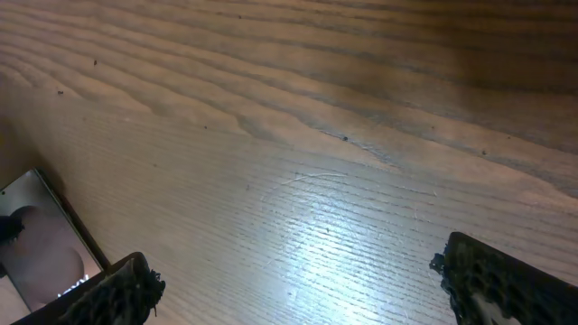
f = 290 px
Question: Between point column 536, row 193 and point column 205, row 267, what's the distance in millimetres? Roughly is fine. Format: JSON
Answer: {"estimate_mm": 222}

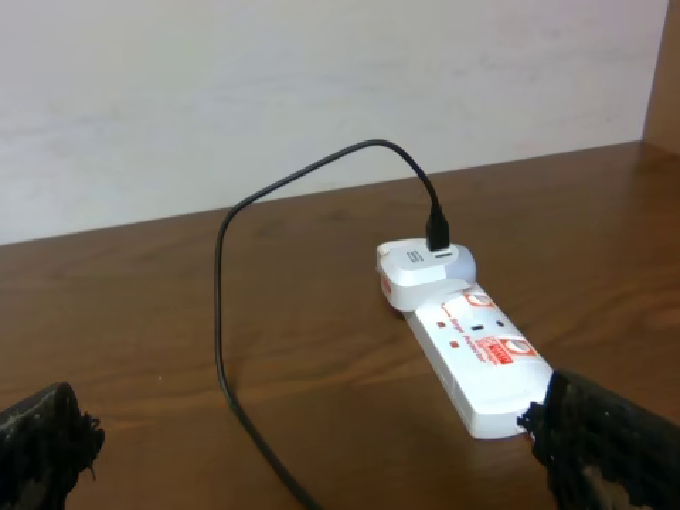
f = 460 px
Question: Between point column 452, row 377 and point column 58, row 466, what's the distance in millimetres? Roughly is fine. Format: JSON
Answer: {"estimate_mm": 257}

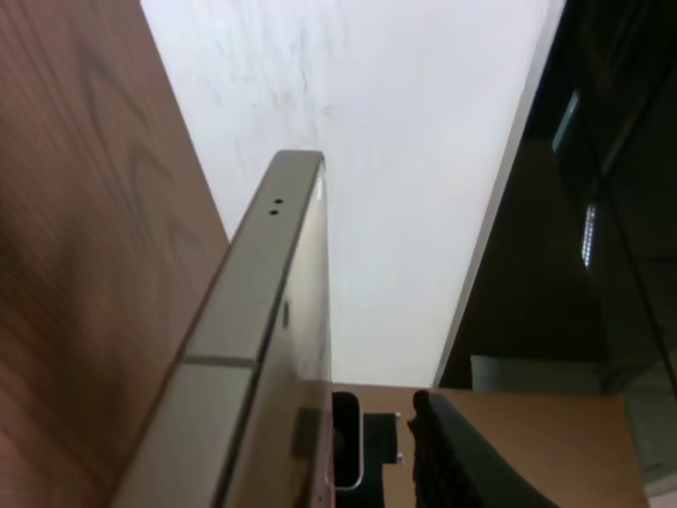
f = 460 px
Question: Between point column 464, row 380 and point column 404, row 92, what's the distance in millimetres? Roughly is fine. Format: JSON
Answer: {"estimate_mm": 842}

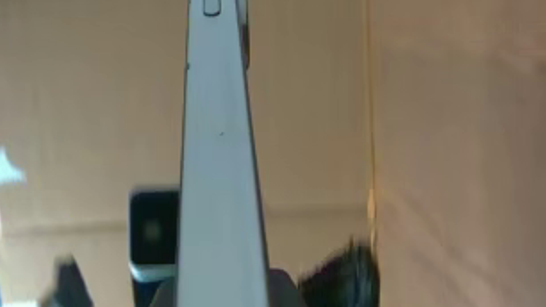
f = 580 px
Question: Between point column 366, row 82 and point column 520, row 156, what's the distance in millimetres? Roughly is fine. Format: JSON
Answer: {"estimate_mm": 425}

